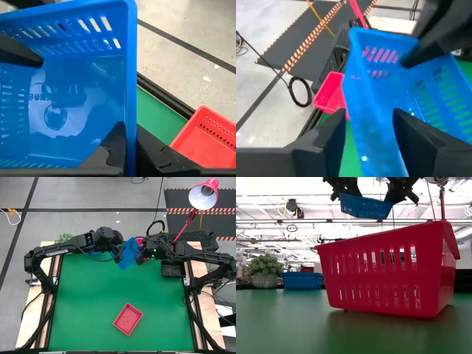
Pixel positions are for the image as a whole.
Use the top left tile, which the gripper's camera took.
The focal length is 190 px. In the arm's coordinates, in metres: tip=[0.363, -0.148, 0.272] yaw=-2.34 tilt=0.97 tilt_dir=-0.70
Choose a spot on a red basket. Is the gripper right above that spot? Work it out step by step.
Red basket: at (219, 140)
Going straight down, the gripper lands at: (125, 129)
Offset right in the image ≈ 0.183 m
Offset up in the image ≈ 0.092 m, ignoring height (the point only appears below the landing spot because of the viewpoint)
Image right, in the arm's axes = (cos(yaw), sin(yaw)) = (cos(-2.34), sin(-2.34)) = (-0.696, -0.718)
Image up, in the arm's axes = (-sin(yaw), cos(yaw)) = (0.718, -0.696)
Move = offset right × image right + offset up × image up = 0.183 × (-0.696, -0.718) + 0.092 × (0.718, -0.696) = (-0.061, -0.195) m
Goal = tip + move = (0.363, -0.148) + (-0.061, -0.195) = (0.302, -0.343) m
Distance to move = √((-0.061)² + (-0.195)²) = 0.204 m
Lined up (within 0.02 m)? 0.204 ≥ 0.02, so no
